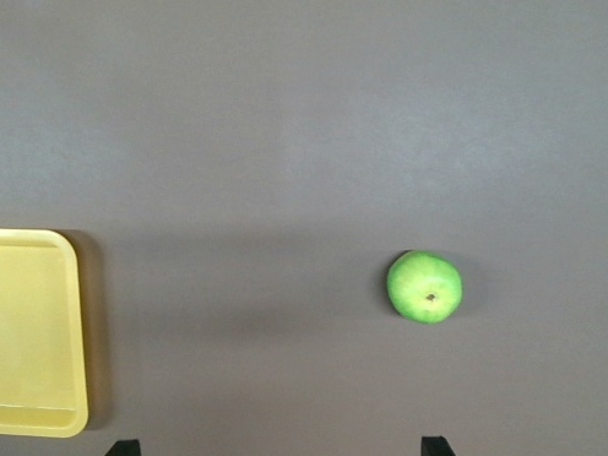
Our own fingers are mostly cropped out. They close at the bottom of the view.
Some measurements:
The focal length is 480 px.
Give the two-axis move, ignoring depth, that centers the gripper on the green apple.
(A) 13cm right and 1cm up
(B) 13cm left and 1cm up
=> (A) 13cm right and 1cm up
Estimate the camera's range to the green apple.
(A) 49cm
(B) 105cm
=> (A) 49cm
